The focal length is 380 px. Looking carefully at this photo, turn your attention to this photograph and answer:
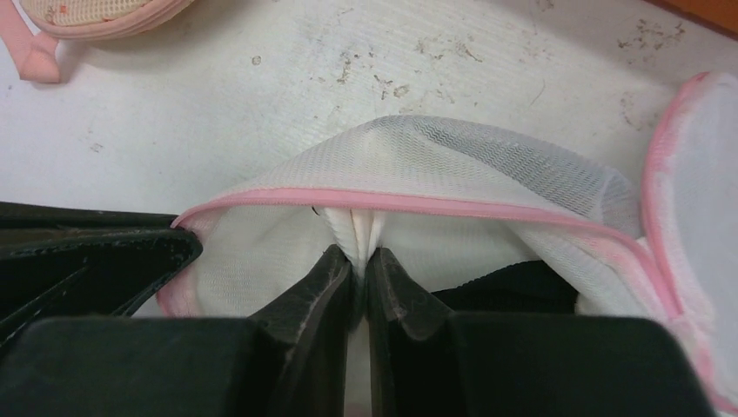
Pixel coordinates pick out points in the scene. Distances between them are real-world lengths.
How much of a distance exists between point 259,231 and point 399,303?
85 millimetres

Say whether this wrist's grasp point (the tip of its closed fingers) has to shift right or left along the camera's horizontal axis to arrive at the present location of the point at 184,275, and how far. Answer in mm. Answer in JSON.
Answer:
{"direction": "left", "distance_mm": 71}

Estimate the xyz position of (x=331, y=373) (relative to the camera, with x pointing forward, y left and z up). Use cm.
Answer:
(9.0, 0.8, -4.0)

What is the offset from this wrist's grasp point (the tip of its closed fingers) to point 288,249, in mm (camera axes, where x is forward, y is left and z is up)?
(7, 29, 1)

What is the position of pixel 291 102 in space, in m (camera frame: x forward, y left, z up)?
(0.246, 0.048, 0.069)

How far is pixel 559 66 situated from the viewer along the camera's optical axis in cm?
22.9

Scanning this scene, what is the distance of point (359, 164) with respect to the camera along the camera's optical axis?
129mm

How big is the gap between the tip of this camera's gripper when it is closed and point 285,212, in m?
0.033

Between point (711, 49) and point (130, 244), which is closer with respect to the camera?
point (130, 244)

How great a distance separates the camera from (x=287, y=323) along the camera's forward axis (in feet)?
0.242

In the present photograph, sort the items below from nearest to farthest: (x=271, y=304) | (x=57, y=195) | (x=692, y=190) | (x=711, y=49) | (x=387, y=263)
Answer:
(x=271, y=304) < (x=387, y=263) < (x=692, y=190) < (x=711, y=49) < (x=57, y=195)

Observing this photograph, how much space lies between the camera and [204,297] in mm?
158

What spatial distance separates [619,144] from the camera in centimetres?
22.0

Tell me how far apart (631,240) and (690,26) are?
7.08 inches

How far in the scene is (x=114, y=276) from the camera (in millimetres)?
128

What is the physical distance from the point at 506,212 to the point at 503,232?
2.6cm

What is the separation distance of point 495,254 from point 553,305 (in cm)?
3.0

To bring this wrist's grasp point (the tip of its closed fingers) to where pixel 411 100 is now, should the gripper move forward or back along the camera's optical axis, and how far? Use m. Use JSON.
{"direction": "forward", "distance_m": 0.088}

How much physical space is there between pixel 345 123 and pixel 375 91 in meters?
0.028

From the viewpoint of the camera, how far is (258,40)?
9.97 inches

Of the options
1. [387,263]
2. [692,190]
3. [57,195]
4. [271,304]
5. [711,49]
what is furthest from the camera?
[57,195]

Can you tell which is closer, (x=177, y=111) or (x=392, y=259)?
(x=392, y=259)

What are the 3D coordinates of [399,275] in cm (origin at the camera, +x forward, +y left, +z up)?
(10.8, -1.0, -1.9)

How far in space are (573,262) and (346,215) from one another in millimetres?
83

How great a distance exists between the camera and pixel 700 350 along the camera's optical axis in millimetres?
132

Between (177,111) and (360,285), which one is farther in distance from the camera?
(177,111)

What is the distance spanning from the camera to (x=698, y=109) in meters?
0.169
